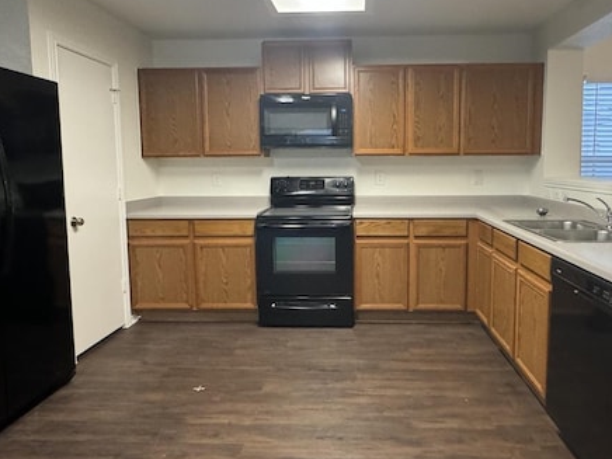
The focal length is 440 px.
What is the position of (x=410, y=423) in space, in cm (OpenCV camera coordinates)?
(52, 95, 217)

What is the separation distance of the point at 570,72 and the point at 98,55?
3.54 metres

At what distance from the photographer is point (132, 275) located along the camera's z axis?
3662 millimetres

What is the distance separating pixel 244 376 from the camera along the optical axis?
2.74 meters

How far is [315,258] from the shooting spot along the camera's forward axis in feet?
11.3

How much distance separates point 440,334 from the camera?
3.23 m

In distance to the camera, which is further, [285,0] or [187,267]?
[187,267]

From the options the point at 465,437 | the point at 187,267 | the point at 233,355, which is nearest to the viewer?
the point at 465,437

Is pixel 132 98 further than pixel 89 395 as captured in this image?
Yes

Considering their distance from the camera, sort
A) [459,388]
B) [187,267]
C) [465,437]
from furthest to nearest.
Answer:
[187,267] → [459,388] → [465,437]

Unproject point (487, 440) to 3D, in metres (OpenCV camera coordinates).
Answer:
(0.85, 0.97, 2.01)

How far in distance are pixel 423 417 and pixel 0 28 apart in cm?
312

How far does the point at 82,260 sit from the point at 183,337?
0.90 m

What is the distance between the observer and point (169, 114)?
3.80 meters

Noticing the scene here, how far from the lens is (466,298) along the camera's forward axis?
11.1ft

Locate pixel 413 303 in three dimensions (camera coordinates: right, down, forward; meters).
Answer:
(0.86, 0.59, 3.44)

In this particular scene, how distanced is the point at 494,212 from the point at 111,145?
294 cm

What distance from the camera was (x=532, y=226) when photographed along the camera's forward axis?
104 inches

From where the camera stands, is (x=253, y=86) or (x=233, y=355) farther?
(x=253, y=86)

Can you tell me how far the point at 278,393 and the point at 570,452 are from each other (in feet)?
4.79

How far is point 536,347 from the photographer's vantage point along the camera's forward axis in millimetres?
2231

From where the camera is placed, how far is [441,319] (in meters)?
3.45

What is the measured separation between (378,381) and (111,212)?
2.28m
